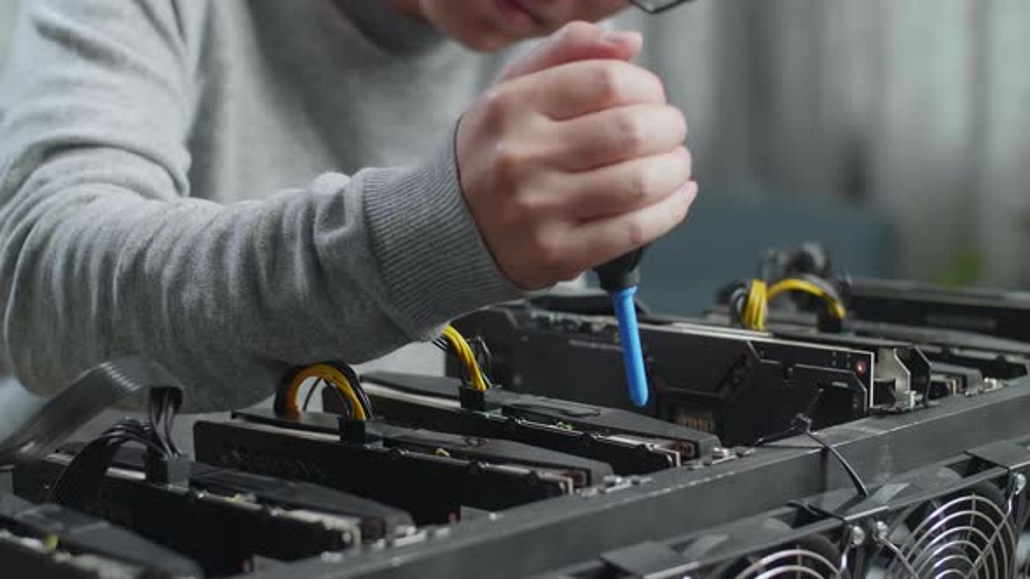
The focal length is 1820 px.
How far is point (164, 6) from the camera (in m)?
1.271
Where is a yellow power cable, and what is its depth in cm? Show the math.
Location: (769, 293)
Endpoints: (744, 304), (831, 295)
Span in the image = √((831 - 744)² + (304 - 295)²) = 87 px
True span ≈ 5.5 cm
Distance = focal length · true span / span in the image = 1820 · 5.5 / 87 = 115.1 cm
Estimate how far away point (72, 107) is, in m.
1.148
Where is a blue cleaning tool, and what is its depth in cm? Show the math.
Location: (627, 318)
Endpoints: (618, 258), (639, 407)
Span in the image = √((639 - 618)² + (407 - 258)²) = 150 px
True span ≈ 7.3 cm
Distance = focal length · true span / span in the image = 1820 · 7.3 / 150 = 88.6 cm
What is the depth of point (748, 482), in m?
0.845
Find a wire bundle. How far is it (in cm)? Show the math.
Location: (110, 443)
Endpoints: (49, 501), (180, 401)
Span in the image = √((180 - 49)² + (501 - 401)²) = 165 px
True span ≈ 7.5 cm
Distance = focal length · true span / span in the image = 1820 · 7.5 / 165 = 82.7 cm
